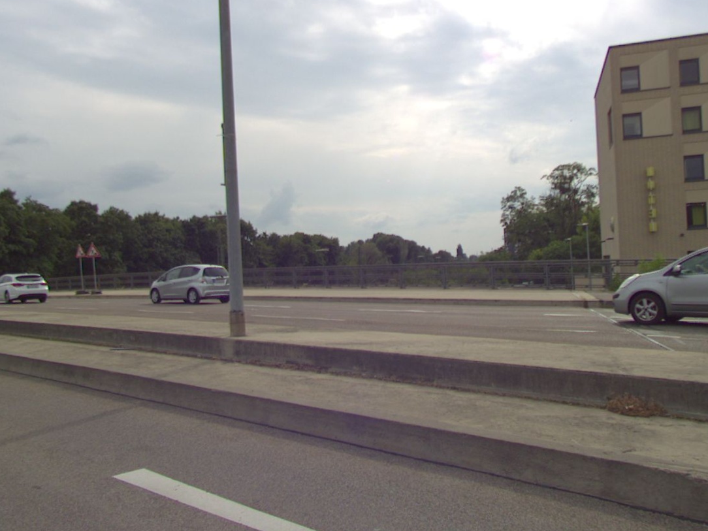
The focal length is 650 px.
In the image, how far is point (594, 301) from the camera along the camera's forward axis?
18.2m

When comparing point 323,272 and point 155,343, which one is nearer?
point 155,343

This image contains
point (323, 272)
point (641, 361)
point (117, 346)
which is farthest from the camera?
point (323, 272)

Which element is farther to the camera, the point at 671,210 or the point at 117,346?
the point at 671,210

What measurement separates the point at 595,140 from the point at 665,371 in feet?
164

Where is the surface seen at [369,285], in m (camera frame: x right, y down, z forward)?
(0.68, 0.90, 29.39)

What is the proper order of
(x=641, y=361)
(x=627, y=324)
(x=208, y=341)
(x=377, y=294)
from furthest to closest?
(x=377, y=294), (x=627, y=324), (x=208, y=341), (x=641, y=361)

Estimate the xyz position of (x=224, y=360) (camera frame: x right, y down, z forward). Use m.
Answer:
(-1.76, 1.24, 8.81)

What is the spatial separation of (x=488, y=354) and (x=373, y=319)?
915 centimetres

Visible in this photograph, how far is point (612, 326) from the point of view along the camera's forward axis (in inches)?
465

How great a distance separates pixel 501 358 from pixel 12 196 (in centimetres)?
7847

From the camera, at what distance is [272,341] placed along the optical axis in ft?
27.8

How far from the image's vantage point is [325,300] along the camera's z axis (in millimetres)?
24969

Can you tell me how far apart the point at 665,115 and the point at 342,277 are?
22.6m

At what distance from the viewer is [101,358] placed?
31.4 ft

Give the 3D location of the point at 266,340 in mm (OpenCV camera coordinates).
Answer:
(-1172, 980, 8700)

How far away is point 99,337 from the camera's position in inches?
442

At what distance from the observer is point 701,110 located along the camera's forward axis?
38233mm

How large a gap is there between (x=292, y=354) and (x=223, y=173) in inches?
113

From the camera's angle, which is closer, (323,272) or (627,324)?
(627,324)

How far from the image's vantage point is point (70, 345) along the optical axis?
1137 centimetres

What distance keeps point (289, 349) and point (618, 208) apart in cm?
3584

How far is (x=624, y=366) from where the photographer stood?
5695mm
